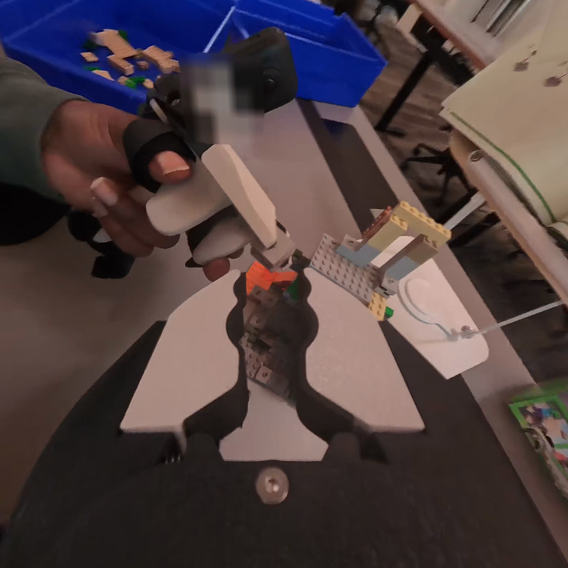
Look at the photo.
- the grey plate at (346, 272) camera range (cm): 25.9
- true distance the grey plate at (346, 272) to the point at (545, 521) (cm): 37.4
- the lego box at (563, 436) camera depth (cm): 34.1
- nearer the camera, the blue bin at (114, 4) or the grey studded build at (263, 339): grey studded build
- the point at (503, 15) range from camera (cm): 383.5
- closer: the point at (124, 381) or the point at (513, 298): point at (124, 381)
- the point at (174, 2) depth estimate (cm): 47.8
